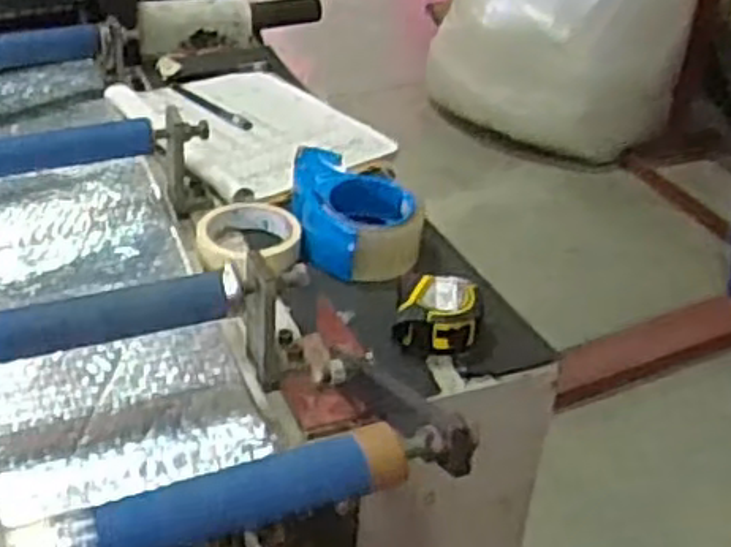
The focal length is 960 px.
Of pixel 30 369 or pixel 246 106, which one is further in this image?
pixel 246 106

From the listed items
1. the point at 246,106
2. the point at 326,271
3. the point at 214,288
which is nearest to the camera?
the point at 214,288

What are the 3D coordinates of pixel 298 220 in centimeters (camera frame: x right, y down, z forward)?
(-6.3, -4.9, 88.8)

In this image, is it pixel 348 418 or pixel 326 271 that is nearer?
pixel 348 418

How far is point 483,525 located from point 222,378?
29.9 centimetres

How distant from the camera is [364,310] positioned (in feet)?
2.67

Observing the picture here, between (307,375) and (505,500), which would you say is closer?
(307,375)

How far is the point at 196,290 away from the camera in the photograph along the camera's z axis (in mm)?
667

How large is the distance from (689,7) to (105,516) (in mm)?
2257

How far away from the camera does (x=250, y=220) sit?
901mm

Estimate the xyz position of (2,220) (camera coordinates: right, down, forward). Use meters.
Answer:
(-0.351, -0.051, 0.894)

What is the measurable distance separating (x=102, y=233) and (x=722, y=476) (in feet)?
3.96

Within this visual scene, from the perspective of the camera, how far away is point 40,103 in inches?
43.56

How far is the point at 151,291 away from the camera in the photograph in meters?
0.66

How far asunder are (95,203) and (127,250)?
97 millimetres

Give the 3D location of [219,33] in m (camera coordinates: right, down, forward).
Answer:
(-0.199, -0.325, 1.279)

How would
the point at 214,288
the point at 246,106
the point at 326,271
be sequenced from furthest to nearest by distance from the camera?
the point at 246,106
the point at 326,271
the point at 214,288

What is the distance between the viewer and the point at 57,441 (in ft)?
2.17

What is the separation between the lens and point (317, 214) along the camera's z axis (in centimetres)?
86.1

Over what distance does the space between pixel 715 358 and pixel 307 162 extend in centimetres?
106.9

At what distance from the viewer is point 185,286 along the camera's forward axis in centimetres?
66.5

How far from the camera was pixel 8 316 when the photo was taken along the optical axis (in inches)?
24.97

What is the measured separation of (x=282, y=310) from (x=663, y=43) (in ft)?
6.25
